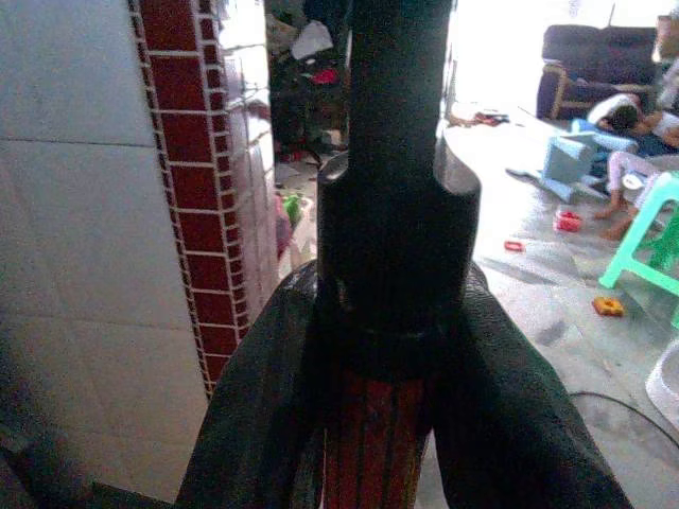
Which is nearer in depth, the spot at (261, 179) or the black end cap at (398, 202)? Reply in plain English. Checking the spot at (261, 179) against the black end cap at (398, 202), the one with less depth is the black end cap at (398, 202).
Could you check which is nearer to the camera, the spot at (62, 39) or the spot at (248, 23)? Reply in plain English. Depth-wise, of the spot at (62, 39) and the spot at (248, 23), the nearer is the spot at (62, 39).
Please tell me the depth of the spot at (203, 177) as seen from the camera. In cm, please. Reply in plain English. The range from the camera to the spot at (203, 177) is 42.2 centimeters.
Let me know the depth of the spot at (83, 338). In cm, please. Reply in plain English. The spot at (83, 338) is at a depth of 57.4 centimeters.
